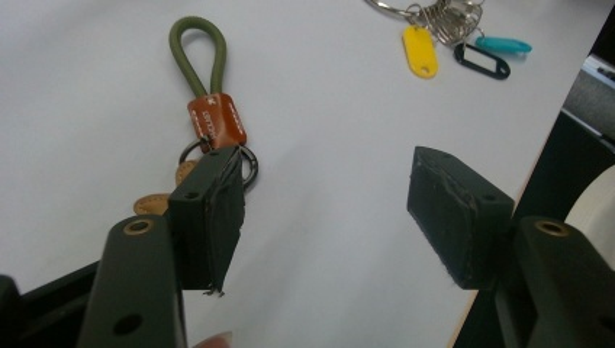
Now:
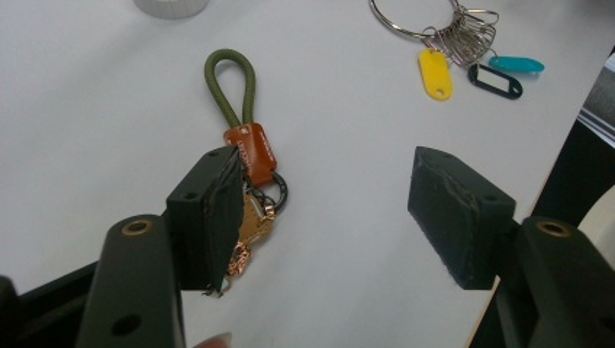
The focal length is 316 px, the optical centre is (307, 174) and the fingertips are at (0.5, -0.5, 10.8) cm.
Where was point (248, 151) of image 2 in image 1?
[215, 124]
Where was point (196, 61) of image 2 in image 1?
[161, 30]
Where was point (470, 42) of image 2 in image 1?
[456, 21]
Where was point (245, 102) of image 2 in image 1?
[214, 72]
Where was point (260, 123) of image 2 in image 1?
[229, 95]
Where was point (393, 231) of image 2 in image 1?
[388, 226]
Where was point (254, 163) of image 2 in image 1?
[222, 135]
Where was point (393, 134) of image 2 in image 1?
[377, 113]
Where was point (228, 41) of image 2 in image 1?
[198, 10]
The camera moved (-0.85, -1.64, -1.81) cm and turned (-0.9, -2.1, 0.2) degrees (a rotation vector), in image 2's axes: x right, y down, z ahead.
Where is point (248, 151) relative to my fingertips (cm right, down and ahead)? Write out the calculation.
Same point in image 1: (215, 124)
Lens distortion: small
Without the rotation = (215, 124) rotated by (0.9, 2.1, -0.2) degrees = (227, 120)
Disparity in y = 120 - 151 = -31 px
Pixels from centre = 120 - 174 = -54 px
Depth = (focal length * move down - pixels from centre * move ahead) / disparity = (316 * (-1.64) - (-54) * (-1.81)) / (-31) = (-518.24 - 97.74) / (-31) = -615.98 / (-31) = 19.9 cm
Right of the camera = (x - centre x) * depth / focal length = (248 - 307) * 19.9 / 316 = -3.7 cm
Down from the camera = (y - centre y) * depth / focal length = (151 - 174) * 19.9 / 316 = -1.4 cm
From the fingertips = (right, down, depth) - fingertips = (-3.7, -1.4, 19.9) - (0.5, -0.5, 10.8) = (-4.2, -0.9, 9.1) cm
Between the fingers? no
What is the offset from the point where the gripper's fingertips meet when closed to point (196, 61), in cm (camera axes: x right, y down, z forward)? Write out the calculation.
Same point in image 1: (161, 30)
Lens distortion: small
Without the rotation = (161, 30) rotated by (0.9, 2.1, -0.2) degrees = (173, 27)
Disparity in y = 27 - 61 = -34 px
Pixels from centre = 27 - 174 = -147 px
Depth = (focal length * move down - pixels from centre * move ahead) / disparity = (316 * (-1.64) - (-147) * (-1.81)) / (-34) = (-518.24 - 266.07) / (-34) = -784.31 / (-34) = 23.1 cm
Right of the camera = (x - centre x) * depth / focal length = (196 - 307) * 23.1 / 316 = -8.1 cm
Down from the camera = (y - centre y) * depth / focal length = (61 - 174) * 23.1 / 316 = -8.3 cm
From the fingertips = (right, down, depth) - fingertips = (-8.1, -8.3, 23.1) - (0.5, -0.5, 10.8) = (-8.6, -7.8, 12.3) cm
Between the fingers? no
